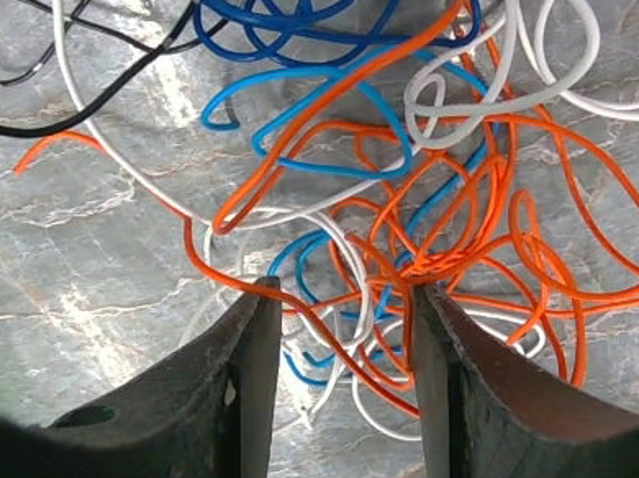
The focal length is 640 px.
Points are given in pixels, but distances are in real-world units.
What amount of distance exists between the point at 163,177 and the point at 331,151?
48 mm

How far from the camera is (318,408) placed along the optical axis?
24.8cm

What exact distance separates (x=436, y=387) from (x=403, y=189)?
82mm

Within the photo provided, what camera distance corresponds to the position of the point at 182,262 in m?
0.20

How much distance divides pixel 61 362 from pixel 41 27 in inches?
4.99

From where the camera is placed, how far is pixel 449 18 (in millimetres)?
139

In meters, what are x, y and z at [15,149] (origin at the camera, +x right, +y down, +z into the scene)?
(-0.083, -0.025, 0.178)

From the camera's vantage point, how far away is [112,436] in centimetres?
6.7

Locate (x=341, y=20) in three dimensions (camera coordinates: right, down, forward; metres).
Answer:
(0.005, -0.052, 0.151)

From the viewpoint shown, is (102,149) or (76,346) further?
(76,346)

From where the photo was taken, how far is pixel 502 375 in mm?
89

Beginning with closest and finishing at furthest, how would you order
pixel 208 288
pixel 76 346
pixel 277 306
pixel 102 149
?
1. pixel 277 306
2. pixel 102 149
3. pixel 208 288
4. pixel 76 346

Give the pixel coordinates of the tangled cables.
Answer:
[372,149]

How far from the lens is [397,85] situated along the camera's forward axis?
161mm

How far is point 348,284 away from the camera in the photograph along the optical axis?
0.20 metres

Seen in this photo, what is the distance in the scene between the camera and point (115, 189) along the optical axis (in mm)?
185

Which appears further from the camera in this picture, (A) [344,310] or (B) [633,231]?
(A) [344,310]

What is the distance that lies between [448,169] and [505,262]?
4.0 centimetres
